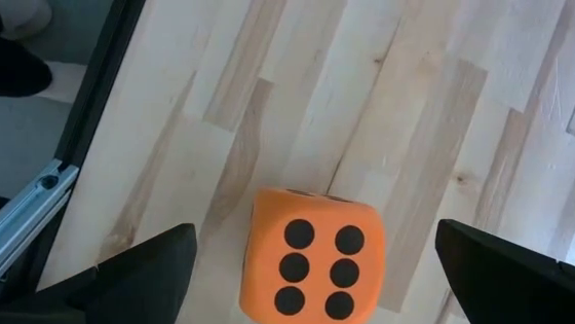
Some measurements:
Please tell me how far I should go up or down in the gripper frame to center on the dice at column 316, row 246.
4.4 centimetres down.
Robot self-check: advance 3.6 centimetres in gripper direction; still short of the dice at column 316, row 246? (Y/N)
Y.
